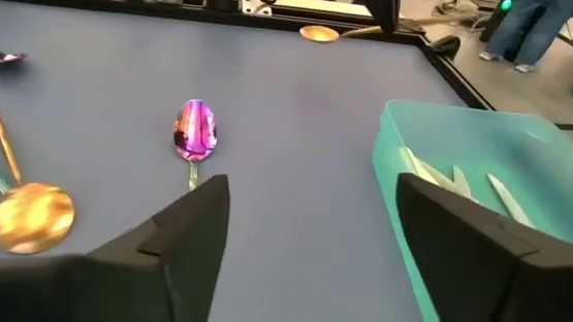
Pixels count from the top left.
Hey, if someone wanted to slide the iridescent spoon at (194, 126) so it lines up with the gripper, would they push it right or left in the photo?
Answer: right
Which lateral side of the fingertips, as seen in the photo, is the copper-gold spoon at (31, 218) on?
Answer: left
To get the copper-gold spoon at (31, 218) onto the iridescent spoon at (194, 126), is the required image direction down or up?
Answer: up
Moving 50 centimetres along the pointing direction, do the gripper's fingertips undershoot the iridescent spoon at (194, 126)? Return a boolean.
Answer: false
